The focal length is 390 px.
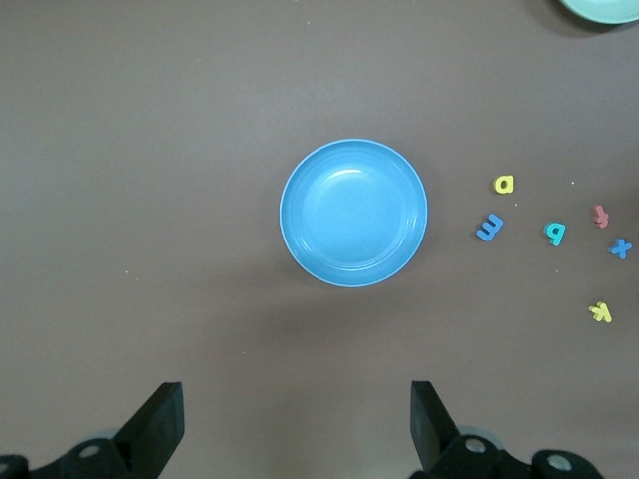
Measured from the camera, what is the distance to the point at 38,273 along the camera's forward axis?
21.05 inches

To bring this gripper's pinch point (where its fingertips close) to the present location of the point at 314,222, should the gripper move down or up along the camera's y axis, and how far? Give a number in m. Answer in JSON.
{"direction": "up", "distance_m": 0.092}

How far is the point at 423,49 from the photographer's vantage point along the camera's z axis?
50.0 centimetres

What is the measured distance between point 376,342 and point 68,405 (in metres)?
0.47

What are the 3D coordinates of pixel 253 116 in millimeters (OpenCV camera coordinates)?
(-91, -168, 507)

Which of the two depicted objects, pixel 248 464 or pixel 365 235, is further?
pixel 248 464

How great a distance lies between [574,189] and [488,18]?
0.855ft

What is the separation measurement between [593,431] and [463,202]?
1.432 feet

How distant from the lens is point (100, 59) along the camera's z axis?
1.599ft

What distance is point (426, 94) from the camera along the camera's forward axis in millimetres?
511

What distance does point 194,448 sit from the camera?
1.944 ft

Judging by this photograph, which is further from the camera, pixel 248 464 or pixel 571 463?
pixel 248 464

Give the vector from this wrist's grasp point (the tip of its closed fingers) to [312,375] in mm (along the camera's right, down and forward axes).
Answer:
(-5, 135, 413)

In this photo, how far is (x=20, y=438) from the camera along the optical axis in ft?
1.90

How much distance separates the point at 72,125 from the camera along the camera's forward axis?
50.1 cm

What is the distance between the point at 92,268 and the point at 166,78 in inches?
10.98

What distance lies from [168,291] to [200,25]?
355 mm

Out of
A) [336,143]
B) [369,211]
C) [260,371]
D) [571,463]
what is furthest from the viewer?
[260,371]

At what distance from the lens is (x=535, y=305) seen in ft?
1.87

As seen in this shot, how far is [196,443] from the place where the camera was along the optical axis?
23.28 inches

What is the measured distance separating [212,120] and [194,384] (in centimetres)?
38.1

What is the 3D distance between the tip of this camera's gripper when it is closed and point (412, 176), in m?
0.40

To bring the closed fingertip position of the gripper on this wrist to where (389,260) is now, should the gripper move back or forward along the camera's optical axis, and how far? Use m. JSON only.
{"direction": "forward", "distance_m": 0.371}

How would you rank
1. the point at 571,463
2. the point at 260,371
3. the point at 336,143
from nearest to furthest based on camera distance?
the point at 571,463 → the point at 336,143 → the point at 260,371

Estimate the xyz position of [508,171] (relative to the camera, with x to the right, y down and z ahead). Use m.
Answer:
(0.258, -0.101, 0.533)

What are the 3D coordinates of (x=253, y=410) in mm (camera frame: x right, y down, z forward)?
(-105, 253, 584)
